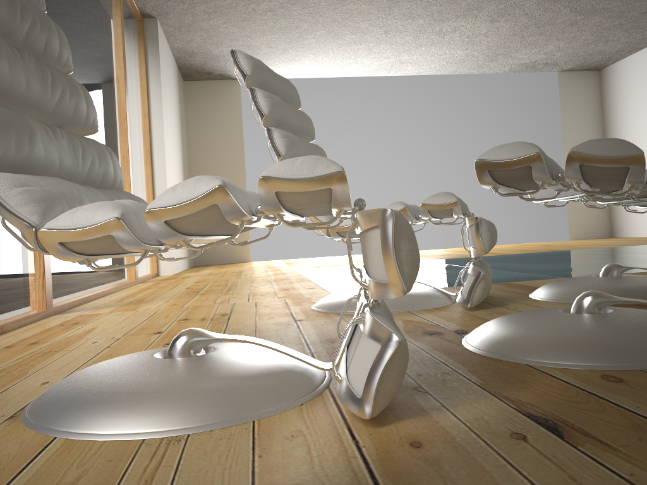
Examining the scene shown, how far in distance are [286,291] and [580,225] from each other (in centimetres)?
651

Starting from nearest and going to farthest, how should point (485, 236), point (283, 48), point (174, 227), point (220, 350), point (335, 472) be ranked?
point (335, 472)
point (174, 227)
point (220, 350)
point (485, 236)
point (283, 48)

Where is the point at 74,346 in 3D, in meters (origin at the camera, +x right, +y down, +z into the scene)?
(-0.71, 0.34, 1.60)

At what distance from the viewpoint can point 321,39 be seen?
243 inches

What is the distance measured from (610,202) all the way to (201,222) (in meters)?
1.83

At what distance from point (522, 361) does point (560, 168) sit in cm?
57

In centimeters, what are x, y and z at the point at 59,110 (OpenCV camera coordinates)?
(-55, -24, 117)

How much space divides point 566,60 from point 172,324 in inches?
287

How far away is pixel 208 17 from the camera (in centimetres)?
540

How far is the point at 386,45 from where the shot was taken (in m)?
6.52

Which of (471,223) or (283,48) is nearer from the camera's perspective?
(471,223)

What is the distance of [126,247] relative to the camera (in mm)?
831

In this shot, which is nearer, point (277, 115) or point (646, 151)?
point (277, 115)

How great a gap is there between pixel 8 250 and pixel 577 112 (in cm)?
794

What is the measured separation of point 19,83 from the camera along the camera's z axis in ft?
3.31

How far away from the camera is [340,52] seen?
21.8 feet

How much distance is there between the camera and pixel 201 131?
7.43 meters

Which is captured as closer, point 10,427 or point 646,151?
point 10,427

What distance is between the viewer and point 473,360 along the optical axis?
1126 millimetres

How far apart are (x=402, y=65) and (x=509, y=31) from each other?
4.82ft

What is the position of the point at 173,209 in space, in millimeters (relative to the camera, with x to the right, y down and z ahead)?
(-209, -22, 779)

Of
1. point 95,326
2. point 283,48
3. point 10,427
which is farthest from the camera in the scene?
point 283,48

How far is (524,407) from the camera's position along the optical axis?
0.81 meters
